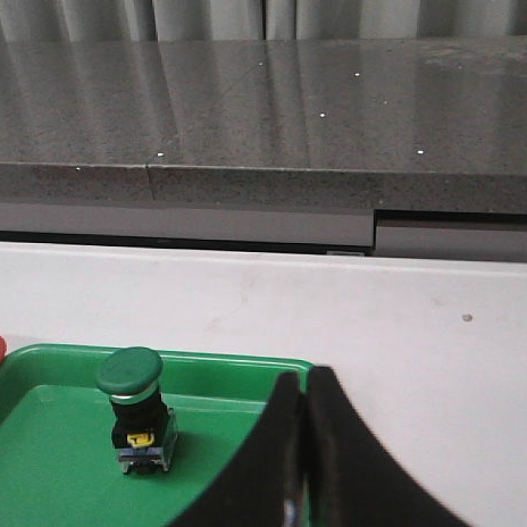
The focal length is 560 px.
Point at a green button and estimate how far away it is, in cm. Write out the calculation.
Pixel: (130, 369)
Opposite edges: (97, 370), (160, 370)
Span in pixels = 160 - 97 = 63 px
Real span ≈ 3.7 cm
Depth = focal length * real span / span in pixels = 560 * 3.7 / 63 = 32.9 cm
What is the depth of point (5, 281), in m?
0.568
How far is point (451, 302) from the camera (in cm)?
49.8
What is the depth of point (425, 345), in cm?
45.3
